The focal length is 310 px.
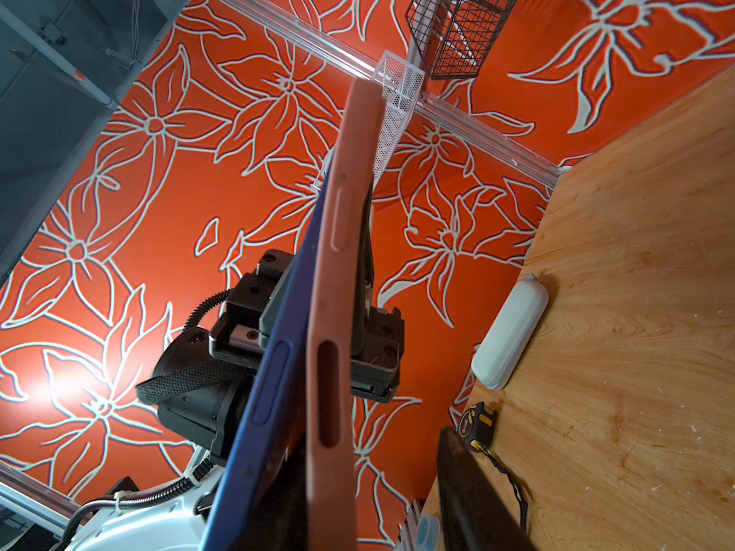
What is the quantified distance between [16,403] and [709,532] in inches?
39.77

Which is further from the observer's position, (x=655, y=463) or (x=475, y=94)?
(x=475, y=94)

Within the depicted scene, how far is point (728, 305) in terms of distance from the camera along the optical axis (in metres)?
0.244

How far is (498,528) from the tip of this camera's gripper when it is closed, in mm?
41

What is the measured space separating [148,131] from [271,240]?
0.352 metres

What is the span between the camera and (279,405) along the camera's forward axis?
7.1 centimetres

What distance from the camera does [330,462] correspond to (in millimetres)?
65

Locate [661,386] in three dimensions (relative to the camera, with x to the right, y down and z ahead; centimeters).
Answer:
(26.5, 9.3, 26.8)

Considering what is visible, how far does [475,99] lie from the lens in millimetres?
649

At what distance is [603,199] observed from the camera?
18.64 inches

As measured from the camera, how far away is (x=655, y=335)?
294mm

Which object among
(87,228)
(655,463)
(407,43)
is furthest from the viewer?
(87,228)

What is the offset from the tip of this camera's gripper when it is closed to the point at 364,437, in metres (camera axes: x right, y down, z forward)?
(-0.010, 0.268, 0.562)

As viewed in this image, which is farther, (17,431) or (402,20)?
(17,431)

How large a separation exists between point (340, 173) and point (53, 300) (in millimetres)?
852

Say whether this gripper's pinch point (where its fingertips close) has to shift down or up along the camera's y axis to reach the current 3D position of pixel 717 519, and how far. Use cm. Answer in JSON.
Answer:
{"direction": "down", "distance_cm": 10.2}

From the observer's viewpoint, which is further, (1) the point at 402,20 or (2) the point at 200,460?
(1) the point at 402,20

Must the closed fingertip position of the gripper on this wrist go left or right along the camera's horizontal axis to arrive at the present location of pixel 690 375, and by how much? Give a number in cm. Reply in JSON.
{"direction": "right", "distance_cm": 26.8}

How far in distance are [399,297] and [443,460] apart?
0.603 meters

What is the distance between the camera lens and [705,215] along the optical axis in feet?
0.974

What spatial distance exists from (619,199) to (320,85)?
643 millimetres

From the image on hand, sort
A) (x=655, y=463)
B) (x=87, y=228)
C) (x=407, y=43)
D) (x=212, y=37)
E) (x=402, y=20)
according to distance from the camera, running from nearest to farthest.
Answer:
1. (x=655, y=463)
2. (x=402, y=20)
3. (x=407, y=43)
4. (x=87, y=228)
5. (x=212, y=37)

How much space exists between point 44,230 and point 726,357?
1054 millimetres

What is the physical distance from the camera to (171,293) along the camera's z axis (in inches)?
26.12

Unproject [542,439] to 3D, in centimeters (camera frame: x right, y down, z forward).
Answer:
(21.7, 18.9, 37.6)

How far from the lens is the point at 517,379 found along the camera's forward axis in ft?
1.588

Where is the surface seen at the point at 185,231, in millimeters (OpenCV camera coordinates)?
(-387, -89, 677)
